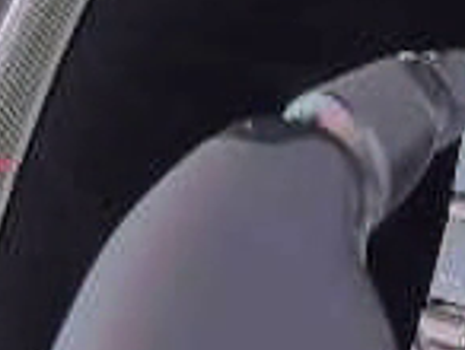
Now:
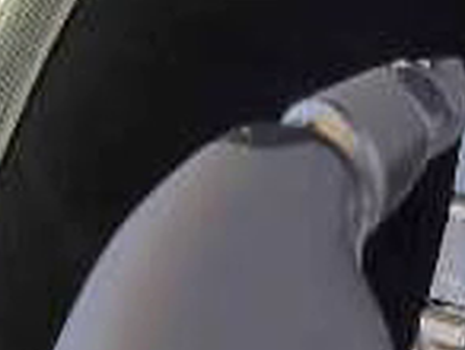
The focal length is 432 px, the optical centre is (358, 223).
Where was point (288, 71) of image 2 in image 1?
[299, 59]
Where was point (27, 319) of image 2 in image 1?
[51, 319]
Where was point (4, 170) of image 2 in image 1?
[24, 172]
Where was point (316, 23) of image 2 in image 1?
[329, 6]
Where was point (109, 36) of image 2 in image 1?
[122, 33]
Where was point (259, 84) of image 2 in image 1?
[271, 73]
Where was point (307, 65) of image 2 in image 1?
[321, 48]
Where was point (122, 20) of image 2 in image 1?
[134, 16]
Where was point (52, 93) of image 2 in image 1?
[68, 94]
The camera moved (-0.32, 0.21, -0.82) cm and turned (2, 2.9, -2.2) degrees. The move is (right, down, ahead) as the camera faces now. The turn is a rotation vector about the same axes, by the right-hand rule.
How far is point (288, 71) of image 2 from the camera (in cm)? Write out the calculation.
In image 1: (299, 59)
Lens distortion: too large to triangulate
Depth by eye ≈ 80.5 cm
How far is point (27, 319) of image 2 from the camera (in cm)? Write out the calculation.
In image 1: (51, 319)
Lens distortion: too large to triangulate
Depth by eye ≈ 93.9 cm
